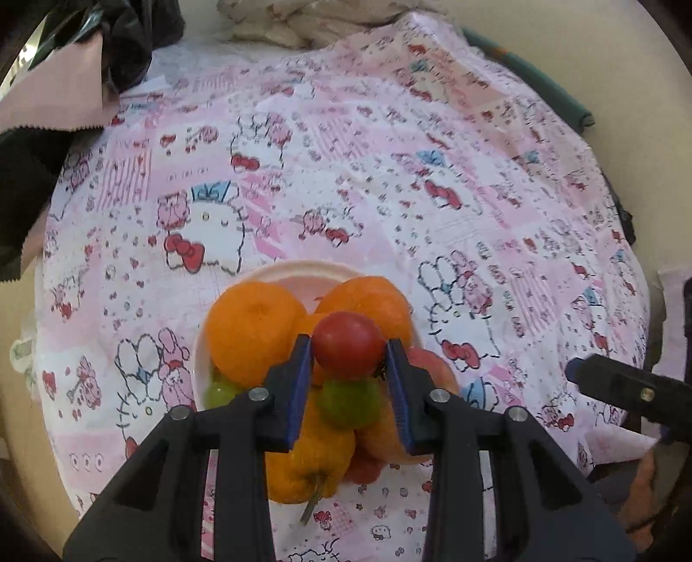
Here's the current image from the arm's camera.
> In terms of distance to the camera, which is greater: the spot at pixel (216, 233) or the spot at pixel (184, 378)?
The spot at pixel (216, 233).
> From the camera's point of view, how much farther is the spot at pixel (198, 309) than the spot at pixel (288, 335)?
Roughly 4.8 cm.
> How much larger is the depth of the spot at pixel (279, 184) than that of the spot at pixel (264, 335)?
Roughly 14.6 cm.
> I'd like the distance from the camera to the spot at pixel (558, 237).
Roughly 37.4 cm.
